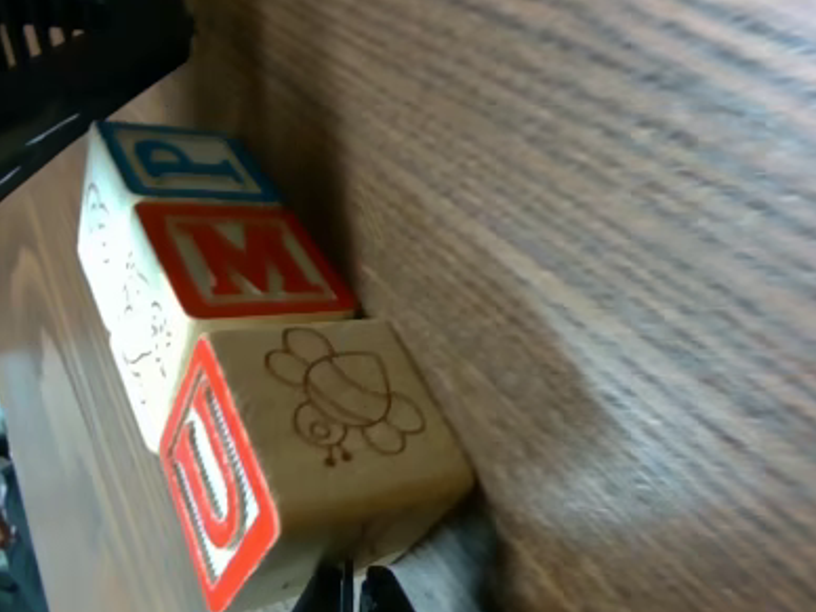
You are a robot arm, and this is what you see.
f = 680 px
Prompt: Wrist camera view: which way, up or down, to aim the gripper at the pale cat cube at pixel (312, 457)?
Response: up

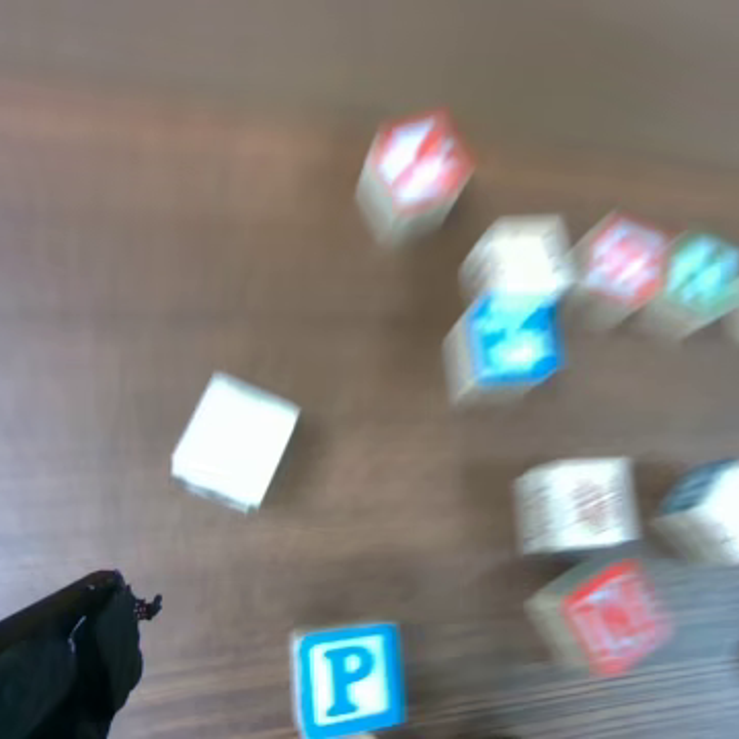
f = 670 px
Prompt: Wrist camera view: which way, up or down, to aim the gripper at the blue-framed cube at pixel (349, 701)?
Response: down

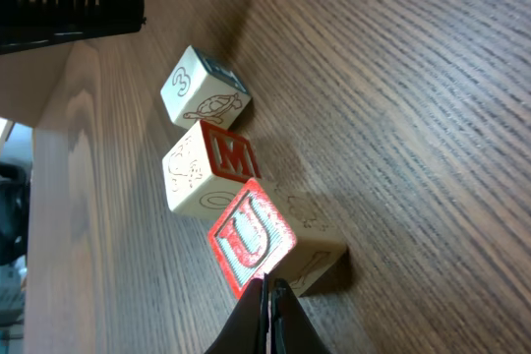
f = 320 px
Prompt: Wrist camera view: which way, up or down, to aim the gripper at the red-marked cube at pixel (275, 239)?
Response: up

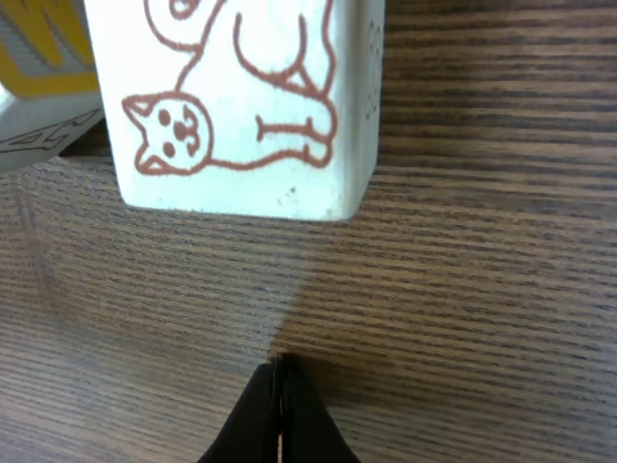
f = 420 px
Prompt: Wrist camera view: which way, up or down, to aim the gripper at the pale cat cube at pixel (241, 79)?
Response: up

